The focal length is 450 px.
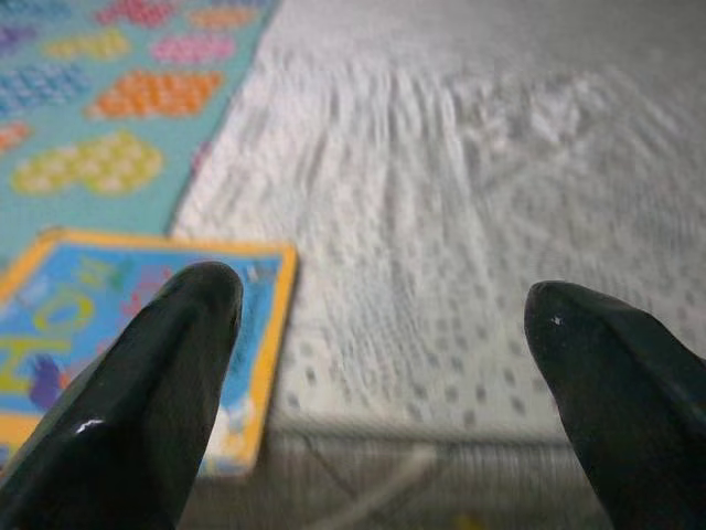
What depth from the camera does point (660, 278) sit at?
0.315 metres

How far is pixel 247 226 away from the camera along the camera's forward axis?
34.7cm

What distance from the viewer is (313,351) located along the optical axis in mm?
261

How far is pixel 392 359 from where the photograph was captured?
258 mm

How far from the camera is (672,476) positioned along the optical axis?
6.0cm

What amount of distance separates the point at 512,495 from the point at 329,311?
0.466 ft

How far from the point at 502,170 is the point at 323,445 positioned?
30.9 centimetres

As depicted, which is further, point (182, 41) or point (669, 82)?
point (182, 41)

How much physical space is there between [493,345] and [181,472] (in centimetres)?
22.6

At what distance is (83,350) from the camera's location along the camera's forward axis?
0.242 metres

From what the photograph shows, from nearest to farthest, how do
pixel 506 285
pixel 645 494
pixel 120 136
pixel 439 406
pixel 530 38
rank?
pixel 645 494 → pixel 439 406 → pixel 506 285 → pixel 120 136 → pixel 530 38

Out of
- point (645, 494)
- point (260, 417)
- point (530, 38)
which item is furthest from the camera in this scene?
point (530, 38)

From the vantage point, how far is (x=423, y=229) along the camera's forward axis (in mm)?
351

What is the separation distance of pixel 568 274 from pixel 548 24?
71.4 centimetres

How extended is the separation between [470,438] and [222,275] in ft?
0.590

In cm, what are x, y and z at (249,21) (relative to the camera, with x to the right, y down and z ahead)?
(-19.3, -42.8, 77.1)

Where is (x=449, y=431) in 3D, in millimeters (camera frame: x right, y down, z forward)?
(45, 84, 229)

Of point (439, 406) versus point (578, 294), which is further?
point (439, 406)

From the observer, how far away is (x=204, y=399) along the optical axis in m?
0.079

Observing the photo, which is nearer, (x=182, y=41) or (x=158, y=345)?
(x=158, y=345)

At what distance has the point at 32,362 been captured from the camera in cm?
23.3

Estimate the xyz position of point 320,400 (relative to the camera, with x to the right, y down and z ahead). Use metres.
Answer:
(-0.021, 0.071, 0.239)

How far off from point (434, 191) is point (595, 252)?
0.448ft
